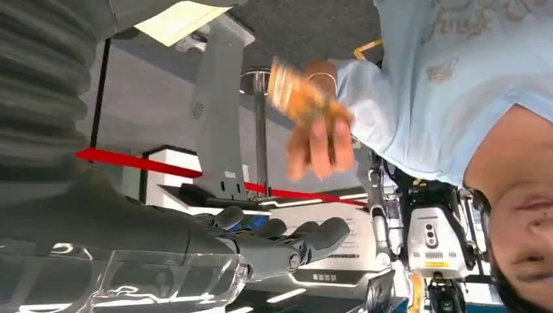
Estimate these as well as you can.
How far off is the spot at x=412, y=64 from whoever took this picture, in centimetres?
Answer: 56.5
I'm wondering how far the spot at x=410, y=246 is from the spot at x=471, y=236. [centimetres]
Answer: 34.3
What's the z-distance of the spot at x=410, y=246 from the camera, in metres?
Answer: 1.607
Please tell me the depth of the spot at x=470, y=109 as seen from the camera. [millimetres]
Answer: 505
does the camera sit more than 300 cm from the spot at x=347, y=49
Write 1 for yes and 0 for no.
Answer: 0
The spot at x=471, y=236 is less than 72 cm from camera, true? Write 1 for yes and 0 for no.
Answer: 0
